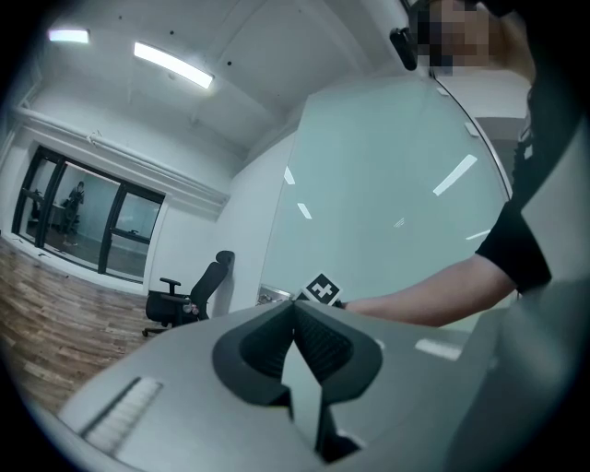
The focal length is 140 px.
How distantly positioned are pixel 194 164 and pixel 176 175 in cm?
37.7

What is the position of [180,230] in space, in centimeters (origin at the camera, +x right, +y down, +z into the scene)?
(-184.8, -6.7, 185.8)

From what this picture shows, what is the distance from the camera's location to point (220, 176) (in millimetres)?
2237

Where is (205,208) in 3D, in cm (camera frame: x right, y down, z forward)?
(-156.4, -45.6, 214.0)

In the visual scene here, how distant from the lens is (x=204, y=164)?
6.559 feet

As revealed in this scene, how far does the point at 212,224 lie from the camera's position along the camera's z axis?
2.244 m

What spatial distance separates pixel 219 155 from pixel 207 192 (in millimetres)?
780

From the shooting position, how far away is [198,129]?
5.990ft

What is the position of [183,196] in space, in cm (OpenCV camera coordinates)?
(-181.4, -62.3, 186.5)

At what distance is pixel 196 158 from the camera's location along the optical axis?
1891 millimetres

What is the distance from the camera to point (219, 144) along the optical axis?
2157mm

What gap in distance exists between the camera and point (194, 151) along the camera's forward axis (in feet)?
6.045

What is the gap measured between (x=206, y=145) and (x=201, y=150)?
15.0 centimetres

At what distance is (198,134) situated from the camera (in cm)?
184.4

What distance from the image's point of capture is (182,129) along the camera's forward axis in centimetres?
163.1
